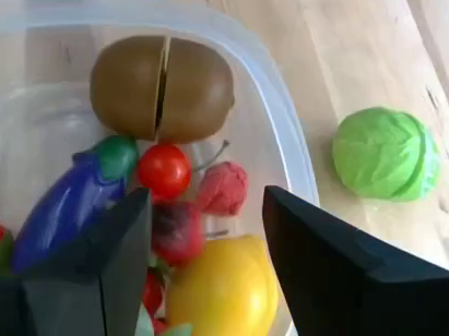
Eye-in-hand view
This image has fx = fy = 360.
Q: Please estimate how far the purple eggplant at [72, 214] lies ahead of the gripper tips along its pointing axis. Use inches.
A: ~0.7 inches
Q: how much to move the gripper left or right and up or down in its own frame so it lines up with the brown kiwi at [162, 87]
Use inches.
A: Left 0.7 inches / up 1.0 inches
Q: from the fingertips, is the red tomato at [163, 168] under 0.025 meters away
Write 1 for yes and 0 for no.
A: 0
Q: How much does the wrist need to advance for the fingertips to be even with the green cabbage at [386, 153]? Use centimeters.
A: ~6.3 centimeters
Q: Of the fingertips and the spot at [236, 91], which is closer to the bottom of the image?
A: The fingertips
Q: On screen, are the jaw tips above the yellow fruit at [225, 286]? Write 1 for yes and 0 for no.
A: 1
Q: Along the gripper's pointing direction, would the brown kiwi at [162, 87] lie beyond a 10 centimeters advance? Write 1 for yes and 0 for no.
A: 0
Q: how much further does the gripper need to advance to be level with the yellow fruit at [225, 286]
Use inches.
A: ~0.2 inches
